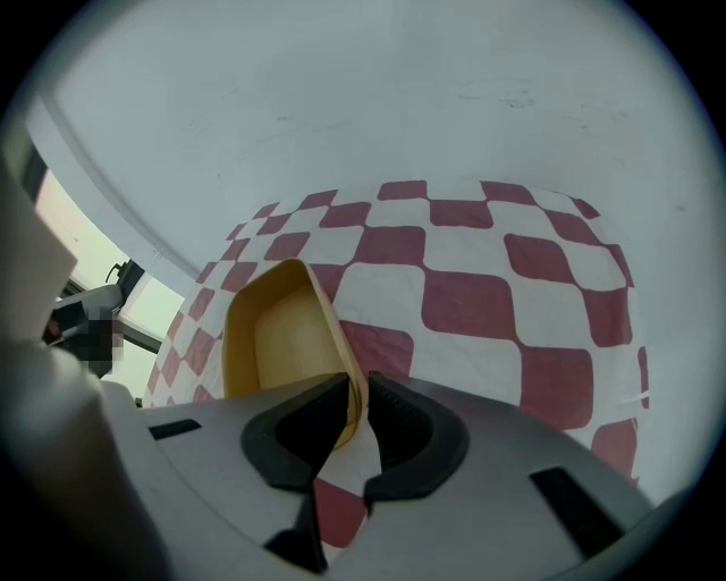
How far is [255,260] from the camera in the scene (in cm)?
28.0

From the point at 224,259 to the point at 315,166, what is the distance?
1.096ft

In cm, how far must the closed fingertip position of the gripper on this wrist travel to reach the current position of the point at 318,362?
5.0

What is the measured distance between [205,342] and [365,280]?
270 mm

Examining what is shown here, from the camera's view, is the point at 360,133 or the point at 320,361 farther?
the point at 360,133

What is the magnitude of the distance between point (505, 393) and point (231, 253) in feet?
1.61

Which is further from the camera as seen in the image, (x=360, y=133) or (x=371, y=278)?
(x=360, y=133)

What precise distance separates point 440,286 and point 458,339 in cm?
5.4

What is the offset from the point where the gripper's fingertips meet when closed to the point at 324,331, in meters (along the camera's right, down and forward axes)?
(-0.026, -0.014, 0.046)

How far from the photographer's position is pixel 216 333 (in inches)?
8.47

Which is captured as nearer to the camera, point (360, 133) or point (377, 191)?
point (377, 191)

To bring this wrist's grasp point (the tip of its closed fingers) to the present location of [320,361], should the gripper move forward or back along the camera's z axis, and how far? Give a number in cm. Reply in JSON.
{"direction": "forward", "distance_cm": 3.7}

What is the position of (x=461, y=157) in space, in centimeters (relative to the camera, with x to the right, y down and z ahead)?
(21.7, -28.5, 28.6)

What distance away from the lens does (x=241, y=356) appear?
15.1 centimetres

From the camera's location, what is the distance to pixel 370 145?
1.097ft

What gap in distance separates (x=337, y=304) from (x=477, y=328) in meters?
0.14

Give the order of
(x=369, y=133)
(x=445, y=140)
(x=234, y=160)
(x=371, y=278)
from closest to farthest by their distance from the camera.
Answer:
(x=371, y=278)
(x=445, y=140)
(x=369, y=133)
(x=234, y=160)

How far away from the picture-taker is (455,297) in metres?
0.15

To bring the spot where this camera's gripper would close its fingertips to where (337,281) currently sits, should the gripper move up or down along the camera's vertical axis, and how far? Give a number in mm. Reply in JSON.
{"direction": "up", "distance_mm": 61}

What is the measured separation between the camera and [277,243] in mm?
286

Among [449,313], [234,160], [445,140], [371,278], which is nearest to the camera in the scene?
[449,313]

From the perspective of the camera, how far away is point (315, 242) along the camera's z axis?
0.825ft

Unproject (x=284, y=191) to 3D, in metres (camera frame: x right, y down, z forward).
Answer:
(-0.239, -0.306, 0.469)

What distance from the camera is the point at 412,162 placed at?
0.33m

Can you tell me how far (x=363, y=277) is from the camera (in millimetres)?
190

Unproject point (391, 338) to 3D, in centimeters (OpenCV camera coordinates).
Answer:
(2.7, 4.4, 14.6)

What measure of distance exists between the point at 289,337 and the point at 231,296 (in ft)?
0.57
